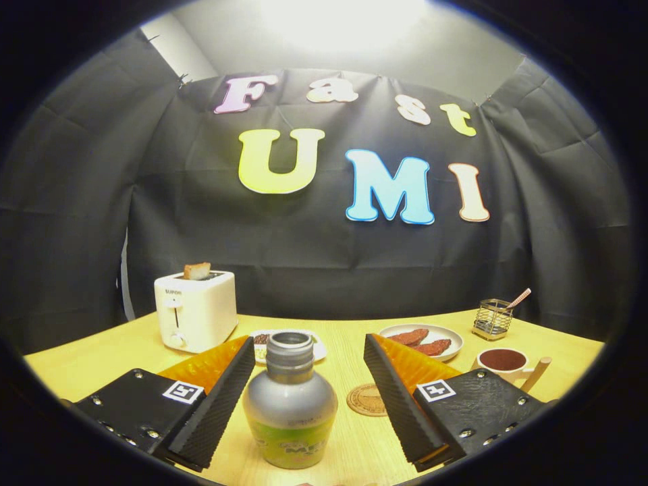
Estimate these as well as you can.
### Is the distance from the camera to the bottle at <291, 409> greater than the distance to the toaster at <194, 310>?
no

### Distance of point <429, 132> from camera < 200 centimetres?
yes

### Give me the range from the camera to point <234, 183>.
approximately 69.0 centimetres

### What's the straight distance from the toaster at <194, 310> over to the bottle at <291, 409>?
approximately 30.6 centimetres

